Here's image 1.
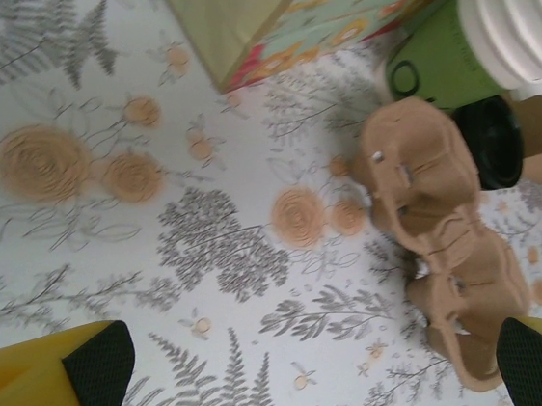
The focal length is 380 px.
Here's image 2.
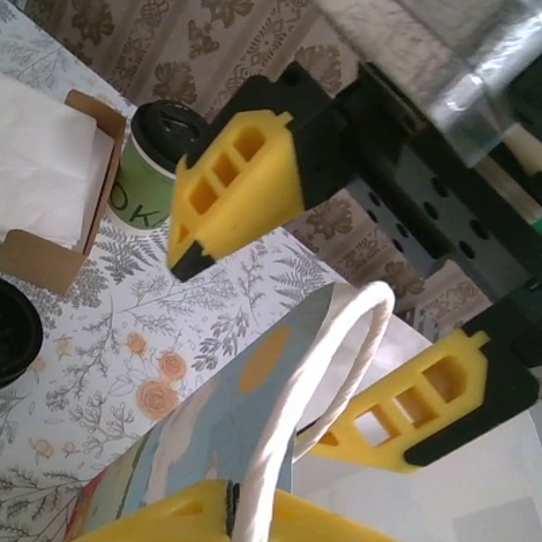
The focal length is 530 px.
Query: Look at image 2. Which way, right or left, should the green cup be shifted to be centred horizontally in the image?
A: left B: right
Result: B: right
